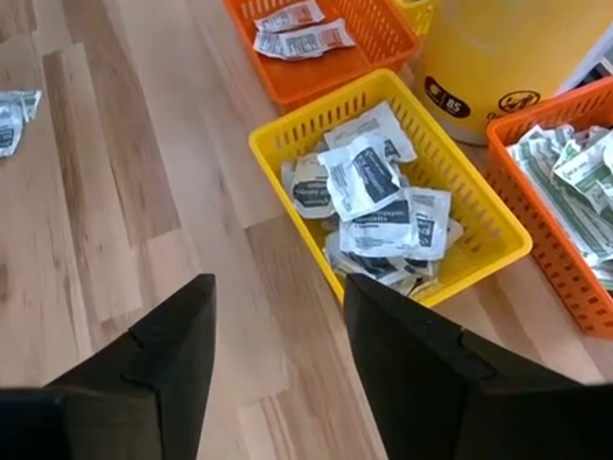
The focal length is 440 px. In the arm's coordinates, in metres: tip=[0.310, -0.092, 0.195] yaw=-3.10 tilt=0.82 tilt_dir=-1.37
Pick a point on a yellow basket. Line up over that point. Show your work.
Yellow basket: pixel (387, 193)
Where the gripper would land: (313, 371)
Error right in the picture ≈ 0.056 m
Error up in the picture ≈ 0.106 m
Picture right, in the arm's axes = (cos(yaw), sin(yaw)) = (cos(-3.10), sin(-3.10)) = (-0.999, -0.042)
Picture up, in the arm's axes = (-sin(yaw), cos(yaw)) = (0.042, -0.999)
Move = error right · picture right + error up · picture up = 0.056 · (-0.999, -0.042) + 0.106 · (0.042, -0.999) = (-0.051, -0.108) m
Target = tip + move = (0.310, -0.092) + (-0.051, -0.108) = (0.259, -0.200) m
Distance to move = √((-0.051)² + (-0.108)²) = 0.119 m
Lined up before the move (within 0.02 m)? 0.119 ≥ 0.02, so no
